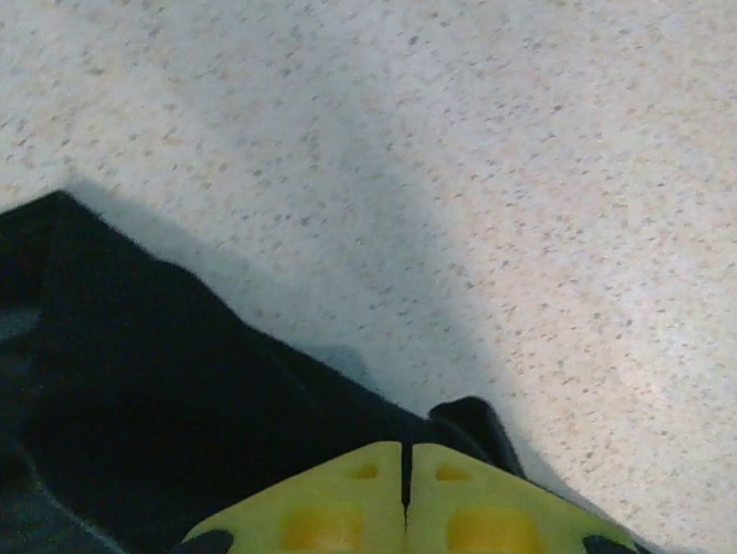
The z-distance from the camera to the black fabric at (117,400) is 22 centimetres.
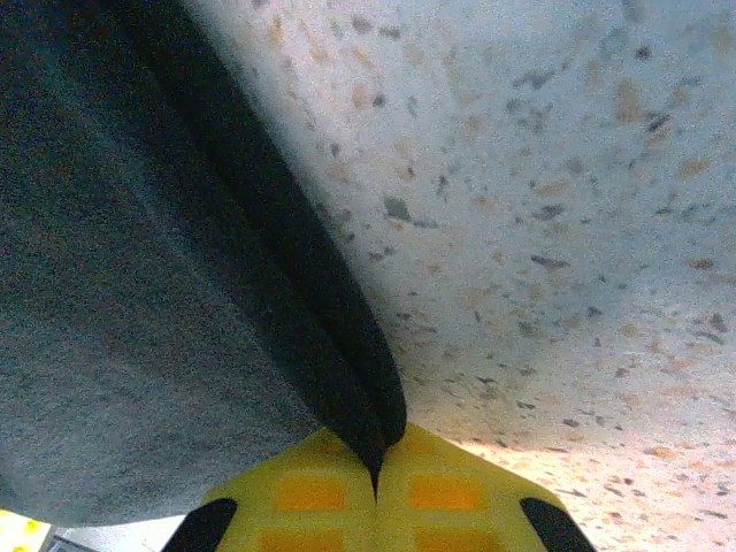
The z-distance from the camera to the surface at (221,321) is 8 centimetres.
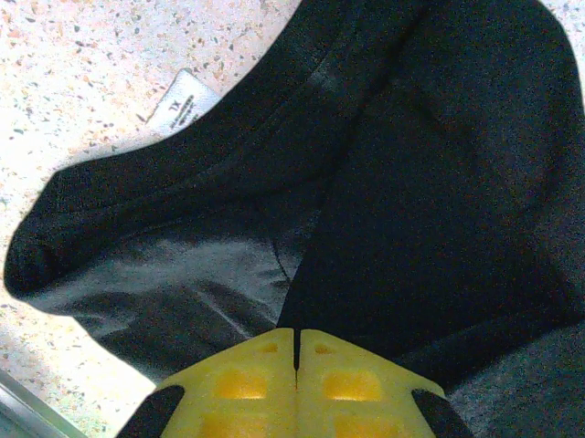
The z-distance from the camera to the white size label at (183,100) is 16 centimetres.
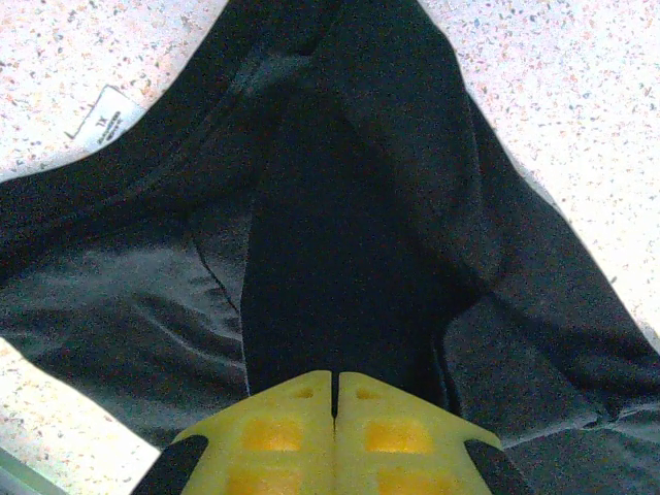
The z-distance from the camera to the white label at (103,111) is 18 centimetres.
